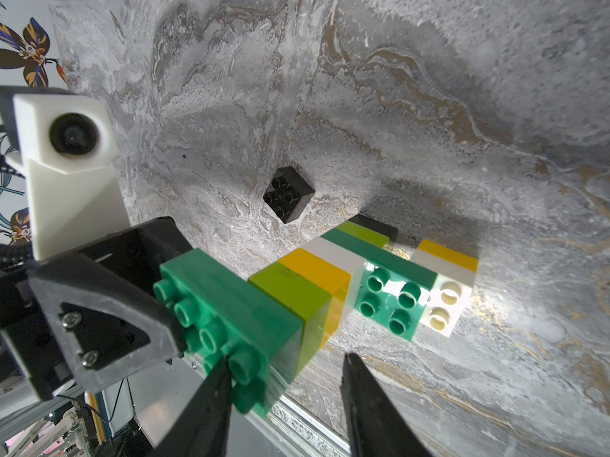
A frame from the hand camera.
Question: The spot at pixel (138, 128) or the long dark green brick located at (229, 309), which one's closer?
Answer: long dark green brick located at (229, 309)

Question: Based on this photo, what's the distance between the long dark green brick located at (229, 309) and the spot at pixel (427, 421) (mm)?
Answer: 202

Question: What's the range from the camera to the spot at pixel (126, 117) (mm)?
Answer: 359

Question: Give me the range from the camera to the spot at pixel (24, 29). [mm]
Answer: 470

Question: I want to know how far the spot at pixel (427, 421) is from the camera. [mm]
Answer: 207

Question: Please compute the straight-line distance between the spot at pixel (326, 90) and the spot at pixel (387, 376). [mm]
Answer: 216

Question: depth of the spot at pixel (109, 194)
[mm]
Answer: 153

Question: What depth would a depth sensor at the camera report for the spot at pixel (387, 376) (mm)?
Answer: 217

